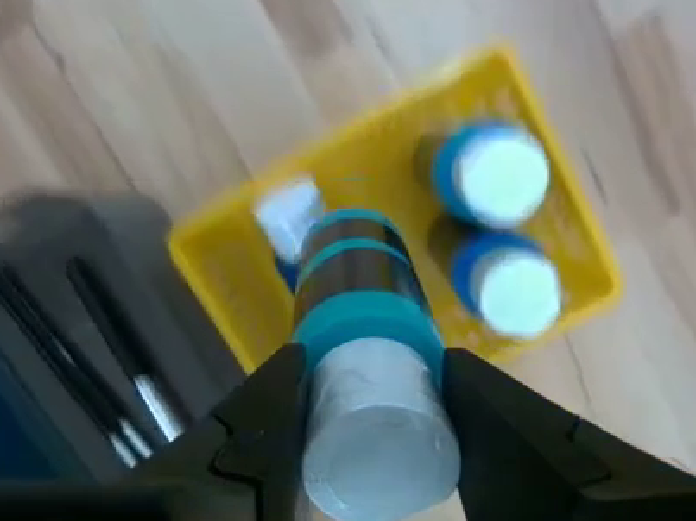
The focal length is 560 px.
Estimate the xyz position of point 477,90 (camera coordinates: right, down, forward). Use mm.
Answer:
(55, -72, 242)

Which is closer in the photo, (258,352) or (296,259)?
(296,259)

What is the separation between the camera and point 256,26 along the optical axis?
0.262 meters

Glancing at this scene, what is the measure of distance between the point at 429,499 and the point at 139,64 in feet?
0.809

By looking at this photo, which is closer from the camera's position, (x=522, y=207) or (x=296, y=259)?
(x=522, y=207)

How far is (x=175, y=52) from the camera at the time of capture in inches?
10.42

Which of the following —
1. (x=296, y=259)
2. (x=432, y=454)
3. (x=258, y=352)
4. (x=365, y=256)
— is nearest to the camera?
(x=432, y=454)

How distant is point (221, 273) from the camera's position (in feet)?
0.826

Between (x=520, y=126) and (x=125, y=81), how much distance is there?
184mm

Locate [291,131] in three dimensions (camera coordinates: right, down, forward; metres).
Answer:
(-0.028, -0.062, 0.272)

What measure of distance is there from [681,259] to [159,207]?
262 mm

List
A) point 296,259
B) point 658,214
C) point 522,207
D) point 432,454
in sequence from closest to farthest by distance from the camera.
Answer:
point 432,454 < point 522,207 < point 296,259 < point 658,214

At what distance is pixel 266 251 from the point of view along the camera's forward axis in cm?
28.1

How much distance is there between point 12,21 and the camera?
26.2cm

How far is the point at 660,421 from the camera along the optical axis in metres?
0.303

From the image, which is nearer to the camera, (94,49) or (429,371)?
(429,371)

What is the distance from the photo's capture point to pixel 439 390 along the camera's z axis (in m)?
0.100

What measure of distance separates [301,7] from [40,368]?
0.756 feet

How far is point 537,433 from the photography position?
2.75 inches

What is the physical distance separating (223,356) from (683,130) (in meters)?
0.251

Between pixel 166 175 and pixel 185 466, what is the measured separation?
0.777 feet

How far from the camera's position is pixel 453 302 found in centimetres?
28.2

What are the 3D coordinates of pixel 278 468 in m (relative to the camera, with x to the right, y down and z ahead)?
(-0.009, 0.026, 0.070)
